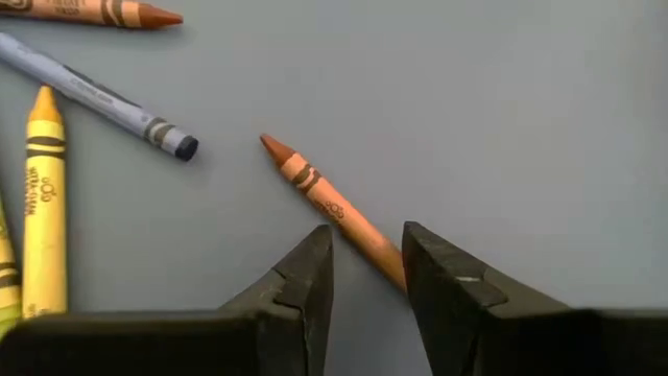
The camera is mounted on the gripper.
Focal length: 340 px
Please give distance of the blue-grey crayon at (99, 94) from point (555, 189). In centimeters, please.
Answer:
17.0
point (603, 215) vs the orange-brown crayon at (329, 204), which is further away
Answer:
point (603, 215)
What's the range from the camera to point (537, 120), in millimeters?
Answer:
150
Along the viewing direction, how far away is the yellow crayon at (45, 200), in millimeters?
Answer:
91
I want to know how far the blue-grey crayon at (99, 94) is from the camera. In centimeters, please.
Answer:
10.5
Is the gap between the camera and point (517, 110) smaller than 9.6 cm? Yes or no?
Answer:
No.
